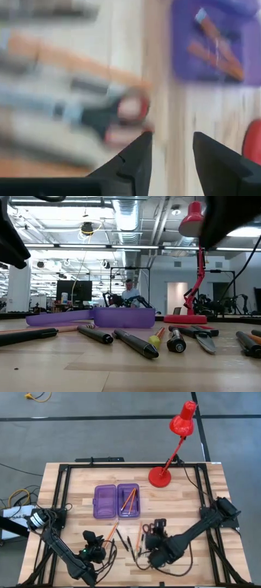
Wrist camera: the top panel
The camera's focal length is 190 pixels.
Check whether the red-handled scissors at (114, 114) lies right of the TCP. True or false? false
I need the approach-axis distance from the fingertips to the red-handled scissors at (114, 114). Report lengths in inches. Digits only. 4.3
